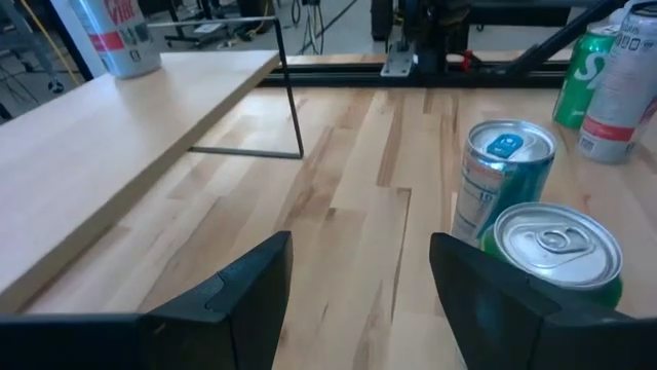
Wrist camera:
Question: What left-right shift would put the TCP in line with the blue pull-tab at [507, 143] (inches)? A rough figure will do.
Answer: 4 inches right

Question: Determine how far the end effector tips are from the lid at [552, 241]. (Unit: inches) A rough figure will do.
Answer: 4 inches

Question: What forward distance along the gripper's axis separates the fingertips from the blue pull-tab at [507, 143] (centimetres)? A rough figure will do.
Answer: 11 centimetres

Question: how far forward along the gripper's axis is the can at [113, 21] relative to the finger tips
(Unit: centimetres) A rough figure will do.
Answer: 26 centimetres

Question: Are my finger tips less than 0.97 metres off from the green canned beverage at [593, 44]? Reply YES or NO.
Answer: YES

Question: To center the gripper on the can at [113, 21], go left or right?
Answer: left

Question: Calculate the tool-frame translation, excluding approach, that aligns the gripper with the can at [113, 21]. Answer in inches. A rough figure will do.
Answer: 9 inches left and 4 inches up

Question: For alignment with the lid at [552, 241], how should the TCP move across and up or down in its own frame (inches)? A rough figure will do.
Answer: 4 inches right and 1 inch down

